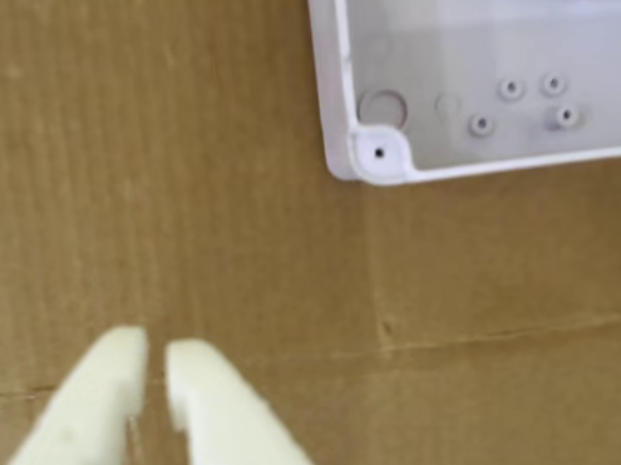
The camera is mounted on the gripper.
[request] Say the depth of the spot at pixel 435,361. (in centimeters) Round it. Just the number.
[reply] 24
[request] If I'm looking through this camera, how far away is the spot at pixel 157,120, in centimeters? Round it. Just the number.
[reply] 23
[request] Tell me if the spot at pixel 489,439 is nearer to the camera than 20 centimeters. (yes/no)
[reply] no
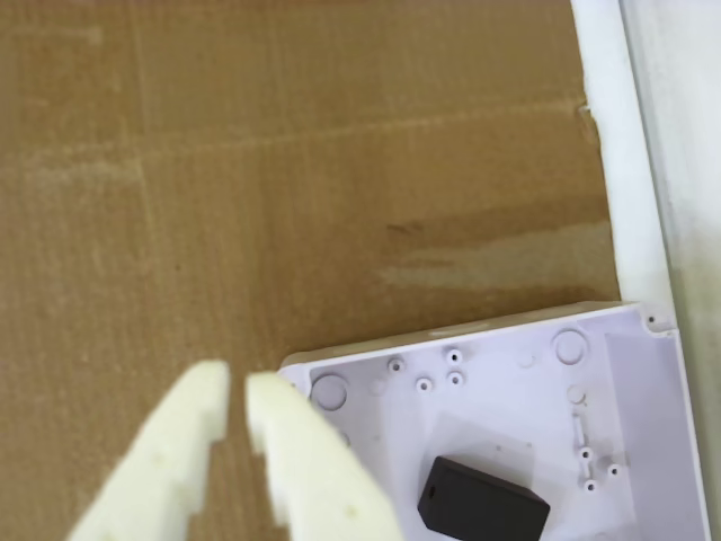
[request] Say the depth of the spot at pixel 642,512. (in centimeters) Round it. Just the number.
[reply] 30
[request] If I'm looking through this camera, how far away is the spot at pixel 416,200, in centimeters? Round it. Just the number.
[reply] 32
[request] Tell me if the spot at pixel 326,271 is nearer to the camera than 20 centimeters. (yes/no)
[reply] no
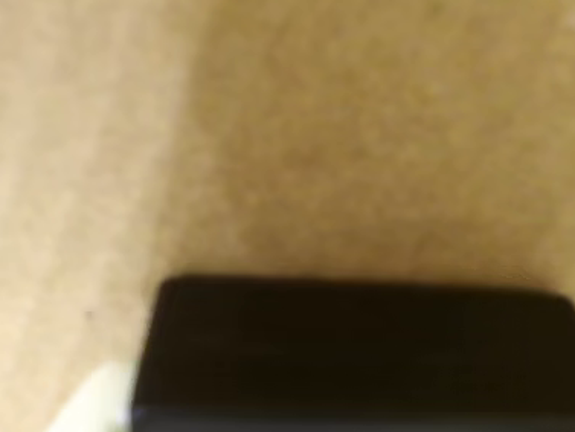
[request] Say the depth of the spot at pixel 264,43. (in centimeters) Round it. Just the number.
[reply] 11
[request] If I'm looking through this camera, how far away is the spot at pixel 569,40, in centimeters? Round it. Just the number.
[reply] 11
[request] Tell me if the spot at pixel 409,339 is nearer to the camera than 5 centimeters. (yes/no)
[reply] no
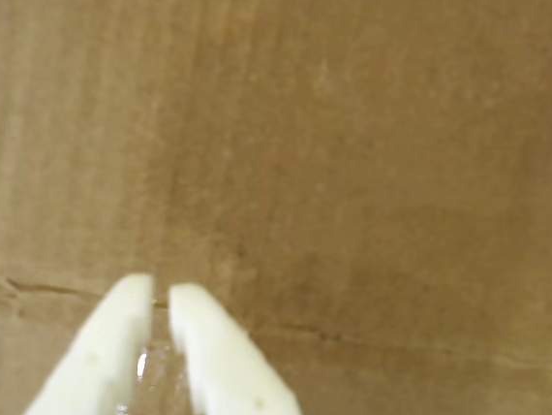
[request] Say the depth of the spot at pixel 34,179. (in centimeters) Round it. Just the number.
[reply] 13
[request] If I'm looking through this camera, how far away is the spot at pixel 27,251, in centimeters? Round it. Just the number.
[reply] 13
[request] Tell me if the spot at pixel 502,292 is nearer to the camera than 9 centimeters. (yes/no)
[reply] no
